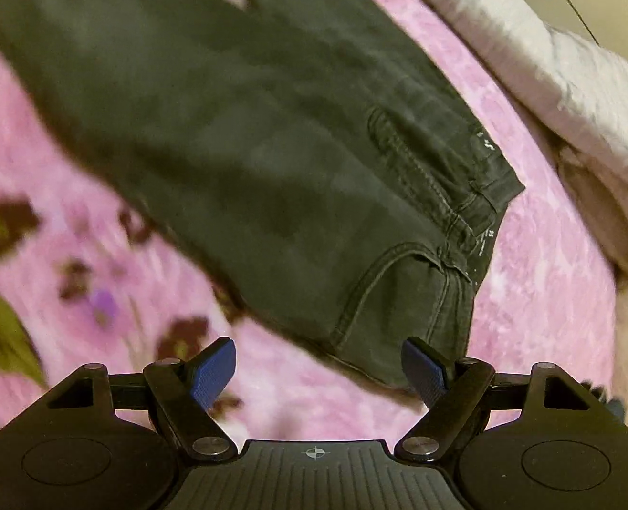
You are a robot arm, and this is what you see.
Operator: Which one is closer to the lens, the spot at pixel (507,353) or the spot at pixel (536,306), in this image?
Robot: the spot at pixel (507,353)
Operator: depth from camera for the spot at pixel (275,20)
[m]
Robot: 0.295 m
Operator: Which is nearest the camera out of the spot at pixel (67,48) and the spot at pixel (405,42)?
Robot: the spot at pixel (67,48)
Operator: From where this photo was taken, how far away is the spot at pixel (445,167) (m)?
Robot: 0.342 m
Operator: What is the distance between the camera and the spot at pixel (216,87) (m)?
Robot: 0.243 m
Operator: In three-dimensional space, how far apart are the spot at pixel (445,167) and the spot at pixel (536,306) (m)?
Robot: 0.250 m
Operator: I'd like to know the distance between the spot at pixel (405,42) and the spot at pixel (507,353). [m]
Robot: 0.417 m
